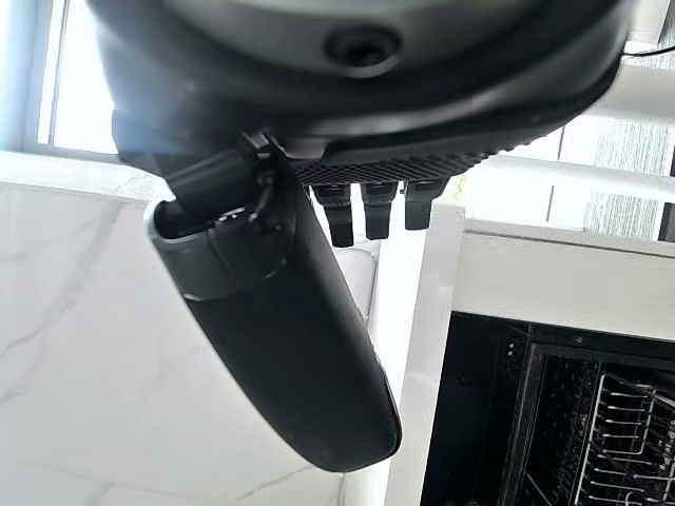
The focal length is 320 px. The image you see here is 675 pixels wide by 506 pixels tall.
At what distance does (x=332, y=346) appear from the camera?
2.76 inches

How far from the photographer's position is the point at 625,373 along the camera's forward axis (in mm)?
368

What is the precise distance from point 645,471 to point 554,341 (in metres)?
0.195

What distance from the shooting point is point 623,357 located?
362 millimetres

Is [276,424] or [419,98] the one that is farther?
[276,424]

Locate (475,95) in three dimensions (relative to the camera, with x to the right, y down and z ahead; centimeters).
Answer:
(2.2, -2.6, 5.0)

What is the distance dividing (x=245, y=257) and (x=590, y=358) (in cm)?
45.2

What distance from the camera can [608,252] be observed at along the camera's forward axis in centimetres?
35.2

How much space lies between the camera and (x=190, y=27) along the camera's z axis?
4.3cm

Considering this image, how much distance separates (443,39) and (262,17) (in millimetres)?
25

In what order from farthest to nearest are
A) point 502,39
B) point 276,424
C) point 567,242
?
point 567,242, point 276,424, point 502,39

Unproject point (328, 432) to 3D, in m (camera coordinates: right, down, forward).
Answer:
(-0.002, 0.042, 0.078)

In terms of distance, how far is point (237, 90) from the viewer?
49mm

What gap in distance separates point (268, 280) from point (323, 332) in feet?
0.057

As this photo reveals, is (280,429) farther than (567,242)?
No

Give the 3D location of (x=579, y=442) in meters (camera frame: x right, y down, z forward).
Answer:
(0.295, 0.217, 0.383)

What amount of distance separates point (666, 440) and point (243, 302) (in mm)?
533

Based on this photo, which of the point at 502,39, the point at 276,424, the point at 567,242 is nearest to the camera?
the point at 502,39

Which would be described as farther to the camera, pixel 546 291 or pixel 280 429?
pixel 546 291

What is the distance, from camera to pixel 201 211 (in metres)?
0.059

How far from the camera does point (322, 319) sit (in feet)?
0.220

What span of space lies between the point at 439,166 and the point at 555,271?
362 mm

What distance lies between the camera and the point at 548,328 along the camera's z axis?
1.196 feet
